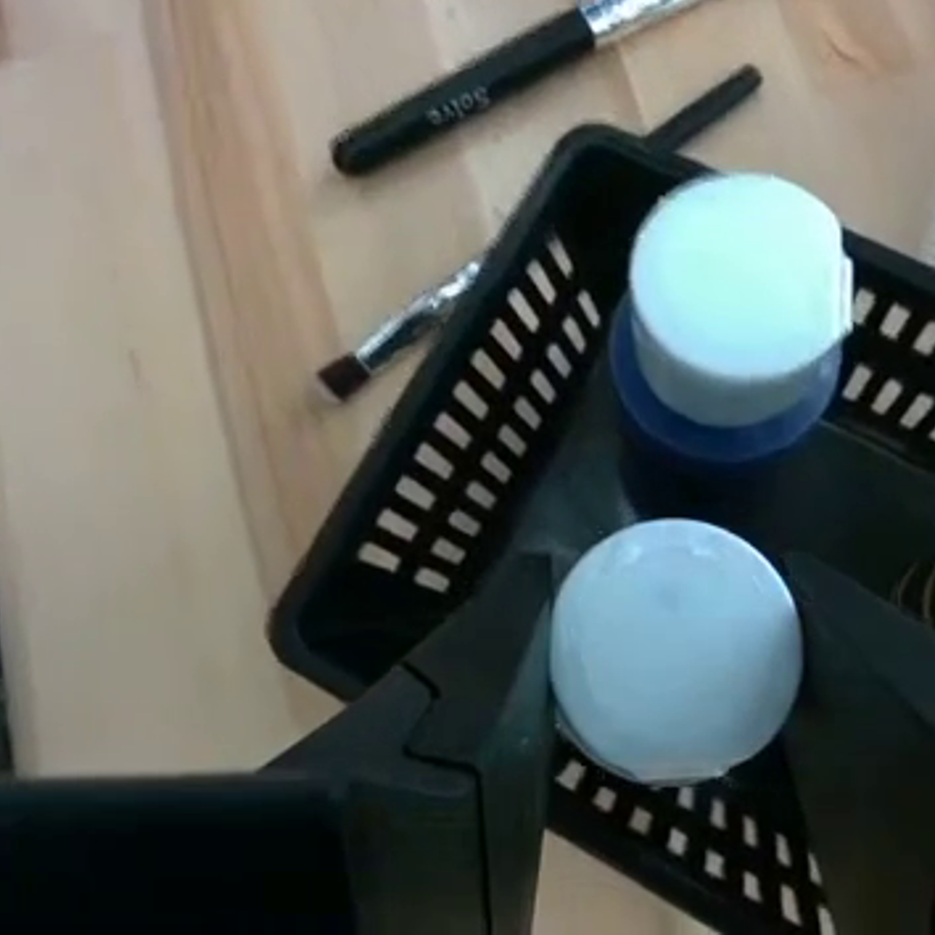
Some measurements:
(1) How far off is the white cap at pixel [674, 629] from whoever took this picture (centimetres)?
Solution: 8.8cm
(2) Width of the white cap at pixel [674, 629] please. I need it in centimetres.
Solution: 2.6cm
